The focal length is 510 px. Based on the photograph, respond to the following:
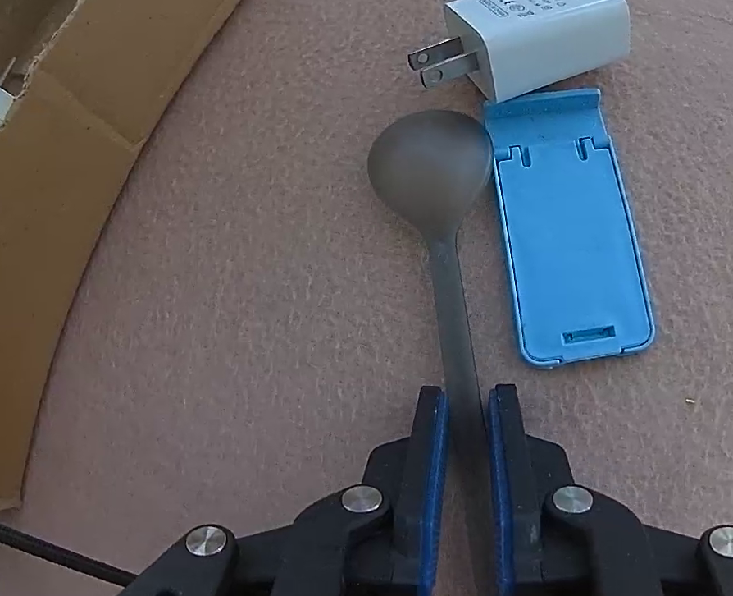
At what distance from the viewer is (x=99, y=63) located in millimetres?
135

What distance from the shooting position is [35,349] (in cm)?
15.4

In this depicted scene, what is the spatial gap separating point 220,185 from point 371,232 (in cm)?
5.7

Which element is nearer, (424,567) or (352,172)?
(424,567)

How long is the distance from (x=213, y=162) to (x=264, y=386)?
78 millimetres

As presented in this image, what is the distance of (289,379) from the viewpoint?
5.57 inches

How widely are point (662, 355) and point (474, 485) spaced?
2.36 inches

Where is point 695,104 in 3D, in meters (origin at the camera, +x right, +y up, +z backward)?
(0.102, 0.062, -0.127)

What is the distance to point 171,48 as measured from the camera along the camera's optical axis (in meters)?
0.161

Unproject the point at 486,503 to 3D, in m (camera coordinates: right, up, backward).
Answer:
(0.028, -0.052, -0.118)

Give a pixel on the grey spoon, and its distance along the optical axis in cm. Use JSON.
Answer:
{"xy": [438, 226], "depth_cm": 13.6}

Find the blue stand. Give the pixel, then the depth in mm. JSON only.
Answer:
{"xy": [571, 226], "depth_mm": 126}

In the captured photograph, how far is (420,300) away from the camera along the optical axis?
0.448 ft

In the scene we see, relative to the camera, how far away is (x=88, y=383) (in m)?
0.161

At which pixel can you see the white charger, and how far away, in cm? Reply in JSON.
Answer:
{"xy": [547, 33], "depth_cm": 11.6}

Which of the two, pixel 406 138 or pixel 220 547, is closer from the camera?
pixel 220 547

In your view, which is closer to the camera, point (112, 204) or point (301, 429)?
point (301, 429)

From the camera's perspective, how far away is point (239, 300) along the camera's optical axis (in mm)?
151

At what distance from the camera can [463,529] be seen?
0.120 metres
